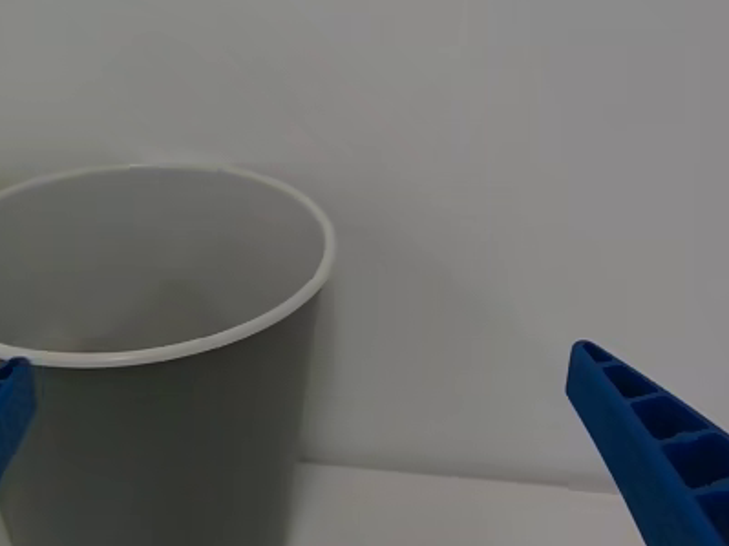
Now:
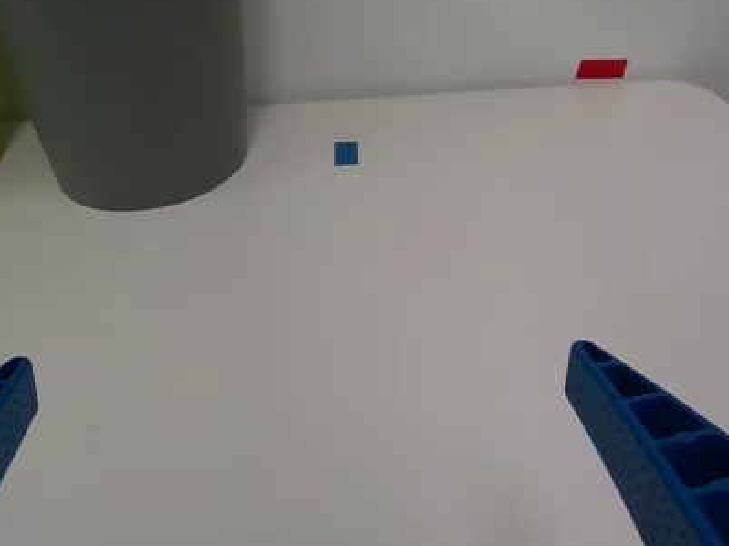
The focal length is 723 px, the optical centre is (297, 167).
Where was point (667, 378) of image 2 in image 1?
out of view
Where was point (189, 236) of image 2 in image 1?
out of view
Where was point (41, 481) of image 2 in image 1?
out of view
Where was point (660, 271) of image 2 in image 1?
out of view
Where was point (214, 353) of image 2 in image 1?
out of view
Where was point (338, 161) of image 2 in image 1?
out of view
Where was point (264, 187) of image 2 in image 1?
out of view
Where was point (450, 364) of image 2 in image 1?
out of view
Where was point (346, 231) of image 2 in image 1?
out of view
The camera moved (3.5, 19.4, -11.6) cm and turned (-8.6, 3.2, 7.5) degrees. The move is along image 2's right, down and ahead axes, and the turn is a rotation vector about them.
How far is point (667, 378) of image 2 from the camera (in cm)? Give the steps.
Match in image 1: out of view, so can't triangulate
Estimated depth ≈ 36.3 cm
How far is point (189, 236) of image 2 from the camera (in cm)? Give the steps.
Match in image 1: out of view, so can't triangulate
Estimated depth ≈ 49.9 cm
